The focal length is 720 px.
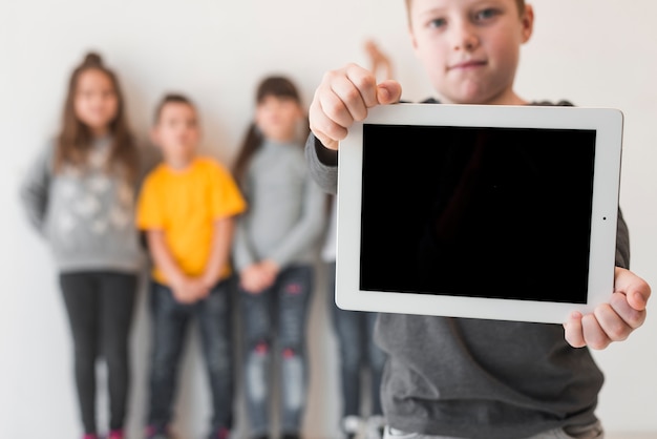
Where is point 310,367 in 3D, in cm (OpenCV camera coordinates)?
(-6, 49, 239)

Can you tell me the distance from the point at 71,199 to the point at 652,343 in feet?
5.96

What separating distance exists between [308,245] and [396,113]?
1.54 metres

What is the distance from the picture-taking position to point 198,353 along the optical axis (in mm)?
2389

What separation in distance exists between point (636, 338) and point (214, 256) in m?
1.31

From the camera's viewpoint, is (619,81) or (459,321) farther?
(619,81)

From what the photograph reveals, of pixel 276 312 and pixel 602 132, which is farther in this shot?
pixel 276 312

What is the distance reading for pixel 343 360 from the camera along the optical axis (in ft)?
7.50

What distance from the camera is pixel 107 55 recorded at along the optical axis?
7.72 feet

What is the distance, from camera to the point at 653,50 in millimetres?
2209

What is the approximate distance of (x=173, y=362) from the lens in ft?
7.51

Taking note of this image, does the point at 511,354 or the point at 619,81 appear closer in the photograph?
the point at 511,354

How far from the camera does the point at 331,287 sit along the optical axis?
2324 millimetres

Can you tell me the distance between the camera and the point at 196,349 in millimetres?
2389

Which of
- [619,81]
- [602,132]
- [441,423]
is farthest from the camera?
[619,81]

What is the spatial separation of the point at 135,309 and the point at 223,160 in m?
0.56

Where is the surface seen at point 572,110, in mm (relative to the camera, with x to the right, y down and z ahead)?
(240, -107, 712)

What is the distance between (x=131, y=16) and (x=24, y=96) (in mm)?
433

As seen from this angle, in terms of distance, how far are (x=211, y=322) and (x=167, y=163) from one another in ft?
1.71

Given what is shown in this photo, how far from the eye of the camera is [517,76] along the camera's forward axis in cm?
226

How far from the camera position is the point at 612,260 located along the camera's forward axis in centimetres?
72

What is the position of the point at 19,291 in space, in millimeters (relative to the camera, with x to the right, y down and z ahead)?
(-1005, 234, 2357)

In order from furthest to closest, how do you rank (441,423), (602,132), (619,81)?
(619,81)
(441,423)
(602,132)
